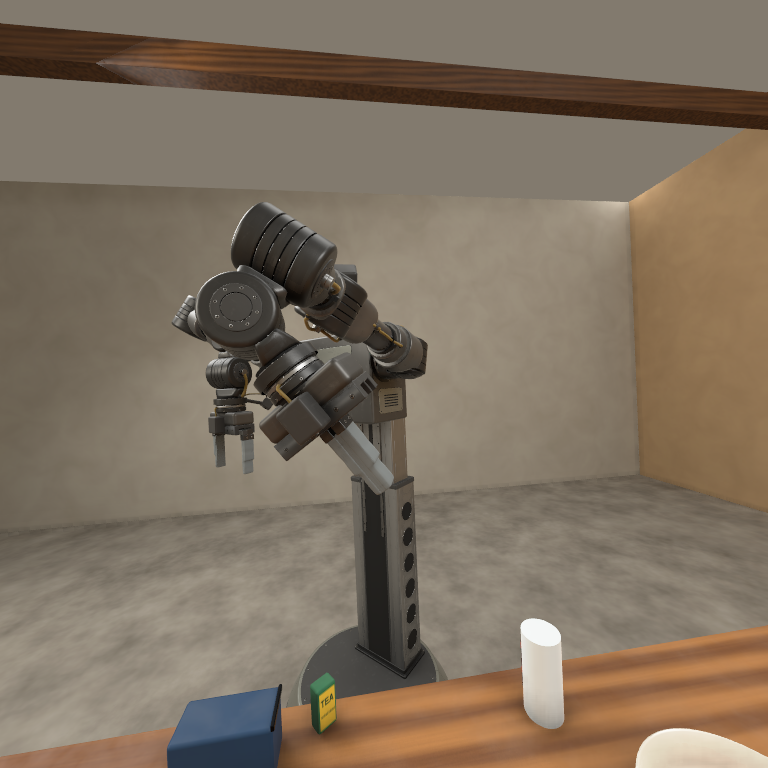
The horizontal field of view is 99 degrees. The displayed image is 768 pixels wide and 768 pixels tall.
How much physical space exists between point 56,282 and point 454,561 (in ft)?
14.174

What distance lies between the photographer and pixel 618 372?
3942 millimetres

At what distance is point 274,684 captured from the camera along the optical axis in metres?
1.385

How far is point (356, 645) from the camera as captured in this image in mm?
1244

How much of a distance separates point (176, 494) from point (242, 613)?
194.2 centimetres

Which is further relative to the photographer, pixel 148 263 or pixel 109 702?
pixel 148 263

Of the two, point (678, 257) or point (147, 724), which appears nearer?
point (147, 724)

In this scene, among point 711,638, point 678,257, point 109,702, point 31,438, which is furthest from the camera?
point 678,257

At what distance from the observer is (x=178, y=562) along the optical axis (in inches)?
94.77

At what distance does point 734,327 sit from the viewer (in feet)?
9.730

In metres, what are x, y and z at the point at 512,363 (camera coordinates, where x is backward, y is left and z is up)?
(-3.760, -1.473, 0.235)

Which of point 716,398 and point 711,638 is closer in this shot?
point 711,638

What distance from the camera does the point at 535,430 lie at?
3.797 metres

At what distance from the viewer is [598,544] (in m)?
2.401

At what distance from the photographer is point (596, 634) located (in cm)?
157.5

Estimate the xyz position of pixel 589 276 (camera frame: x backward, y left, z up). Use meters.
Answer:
(-3.892, -2.438, 1.275)

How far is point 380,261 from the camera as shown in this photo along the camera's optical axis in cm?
355.6

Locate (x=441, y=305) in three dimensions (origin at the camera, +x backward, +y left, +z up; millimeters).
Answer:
(-3648, -639, 873)

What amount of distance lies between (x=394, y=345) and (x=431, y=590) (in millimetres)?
1810

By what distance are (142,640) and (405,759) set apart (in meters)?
2.022

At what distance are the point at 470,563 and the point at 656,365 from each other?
323.3 centimetres

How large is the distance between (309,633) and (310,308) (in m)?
1.834

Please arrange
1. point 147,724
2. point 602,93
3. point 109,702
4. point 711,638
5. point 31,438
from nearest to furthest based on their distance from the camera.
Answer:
point 711,638 < point 147,724 < point 109,702 < point 602,93 < point 31,438
